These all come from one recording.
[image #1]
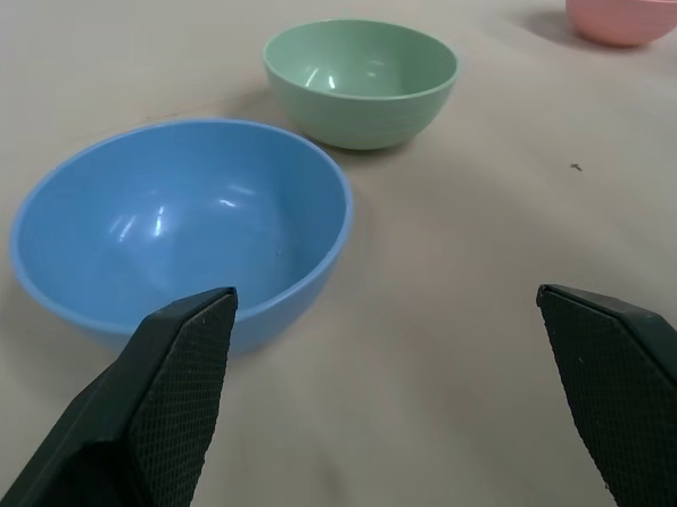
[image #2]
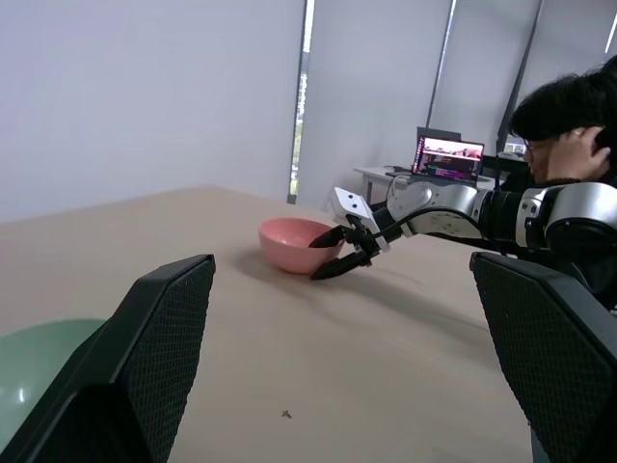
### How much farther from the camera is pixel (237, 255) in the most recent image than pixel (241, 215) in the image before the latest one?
32.5 centimeters

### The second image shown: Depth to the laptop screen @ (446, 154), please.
about 148.8 centimeters

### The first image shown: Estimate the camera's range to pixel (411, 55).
about 33.7 centimeters

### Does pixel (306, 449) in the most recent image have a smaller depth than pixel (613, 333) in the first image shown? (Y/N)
N

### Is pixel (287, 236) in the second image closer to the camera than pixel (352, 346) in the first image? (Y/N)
N

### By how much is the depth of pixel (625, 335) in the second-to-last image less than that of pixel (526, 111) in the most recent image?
45.8 centimeters

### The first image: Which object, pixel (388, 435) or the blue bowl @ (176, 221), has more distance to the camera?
the blue bowl @ (176, 221)

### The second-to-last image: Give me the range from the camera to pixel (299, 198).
about 23.5 centimeters

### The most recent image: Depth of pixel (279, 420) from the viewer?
about 28.2 centimeters

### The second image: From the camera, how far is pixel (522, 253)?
about 42.4 centimeters

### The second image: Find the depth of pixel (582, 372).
about 6.2 centimeters

